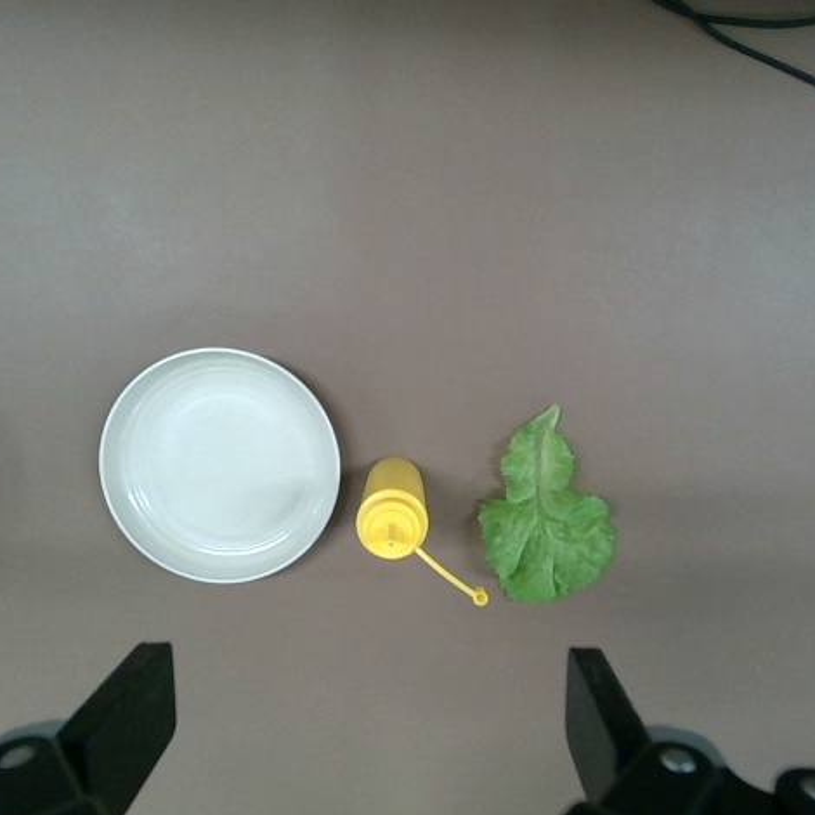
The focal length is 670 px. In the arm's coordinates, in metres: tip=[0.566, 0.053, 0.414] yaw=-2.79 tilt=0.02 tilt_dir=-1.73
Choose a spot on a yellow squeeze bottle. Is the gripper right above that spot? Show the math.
Yellow squeeze bottle: at (391, 524)
Going straight down, the gripper lands at: (397, 442)
Offset right in the picture ≈ -0.003 m
Offset up in the picture ≈ -0.034 m
Picture right, in the arm's axes = (cos(yaw), sin(yaw)) = (cos(-2.79), sin(-2.79)) = (-0.939, -0.344)
Picture up, in the arm's axes = (-sin(yaw), cos(yaw)) = (0.344, -0.939)
Move = offset right * picture right + offset up * picture up = -0.003 * (-0.939, -0.344) + (-0.034) * (0.344, -0.939) = (-0.009, 0.033) m
Goal = tip + move = (0.566, 0.053) + (-0.009, 0.033) = (0.557, 0.086) m
Length of the move = sqrt((-0.009)^2 + 0.033^2) = 0.034 m
Lined up (within 0.02 m)? 0.034 >= 0.02, so no
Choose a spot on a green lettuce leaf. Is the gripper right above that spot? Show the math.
Green lettuce leaf: at (548, 538)
Going straight down, the gripper lands at: (397, 442)
Offset right in the picture ≈ 0.130 m
Offset up in the picture ≈ -0.085 m
Picture right, in the arm's axes = (cos(yaw), sin(yaw)) = (cos(-2.79), sin(-2.79)) = (-0.939, -0.344)
Picture up, in the arm's axes = (-sin(yaw), cos(yaw)) = (0.344, -0.939)
Move = offset right * picture right + offset up * picture up = 0.130 * (-0.939, -0.344) + (-0.085) * (0.344, -0.939) = (-0.151, 0.035) m
Goal = tip + move = (0.566, 0.053) + (-0.151, 0.035) = (0.415, 0.088) m
Length of the move = sqrt((-0.151)^2 + 0.035^2) = 0.155 m
Lined up (within 0.02 m)? 0.155 >= 0.02, so no
